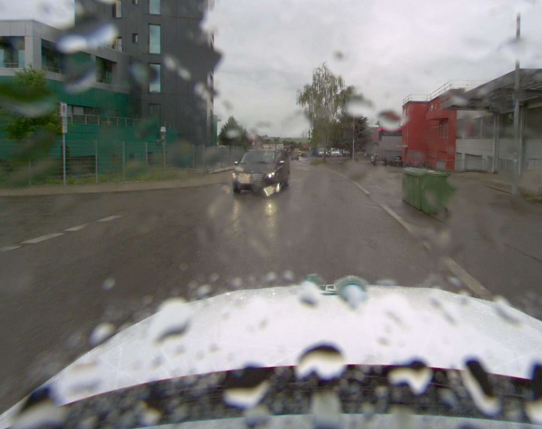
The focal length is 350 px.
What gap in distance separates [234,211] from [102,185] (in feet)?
35.9

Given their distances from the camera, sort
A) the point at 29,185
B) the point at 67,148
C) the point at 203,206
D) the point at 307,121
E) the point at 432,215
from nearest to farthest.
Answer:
the point at 432,215
the point at 203,206
the point at 29,185
the point at 67,148
the point at 307,121

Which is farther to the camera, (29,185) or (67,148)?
(67,148)

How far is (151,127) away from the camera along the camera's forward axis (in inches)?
1328

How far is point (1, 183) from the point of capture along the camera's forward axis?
17821 millimetres

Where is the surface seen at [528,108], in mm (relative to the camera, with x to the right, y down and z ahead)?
(16396, -6409, 19077)

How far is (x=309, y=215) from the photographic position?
346 inches

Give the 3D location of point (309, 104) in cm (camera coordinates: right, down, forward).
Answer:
(570, -1598, 4971)

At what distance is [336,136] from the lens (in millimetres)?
49402

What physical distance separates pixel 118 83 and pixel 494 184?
119ft

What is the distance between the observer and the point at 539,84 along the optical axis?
14.0 meters

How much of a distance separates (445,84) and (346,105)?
13.8 metres

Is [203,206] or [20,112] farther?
[20,112]

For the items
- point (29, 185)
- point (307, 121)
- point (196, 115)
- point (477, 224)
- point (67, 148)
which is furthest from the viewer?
point (307, 121)

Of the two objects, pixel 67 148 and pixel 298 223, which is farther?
pixel 67 148

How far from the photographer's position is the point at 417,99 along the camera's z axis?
53962 mm

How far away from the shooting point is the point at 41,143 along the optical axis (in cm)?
2000

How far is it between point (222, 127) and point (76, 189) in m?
52.1

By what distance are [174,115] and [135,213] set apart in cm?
2965

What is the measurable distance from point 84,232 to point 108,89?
32860 mm

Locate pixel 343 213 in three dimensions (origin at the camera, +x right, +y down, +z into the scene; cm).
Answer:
(194, -2, 906)

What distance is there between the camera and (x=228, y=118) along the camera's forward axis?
6713 cm

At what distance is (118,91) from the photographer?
122 ft
